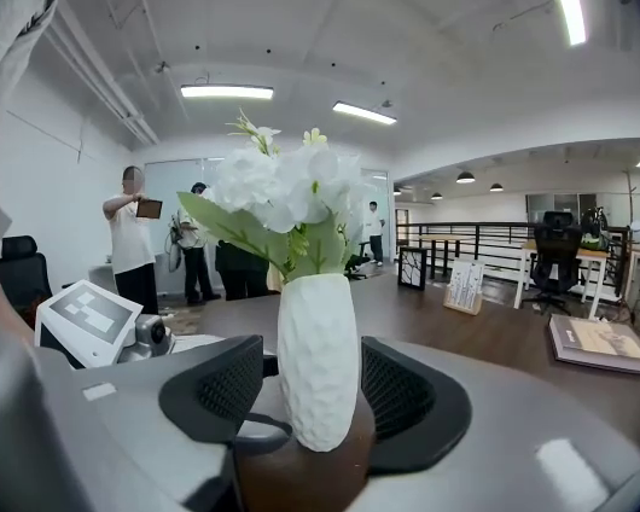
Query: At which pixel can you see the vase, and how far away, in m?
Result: <318, 355>, 0.12 meters
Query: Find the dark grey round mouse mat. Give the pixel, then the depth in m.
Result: not in frame
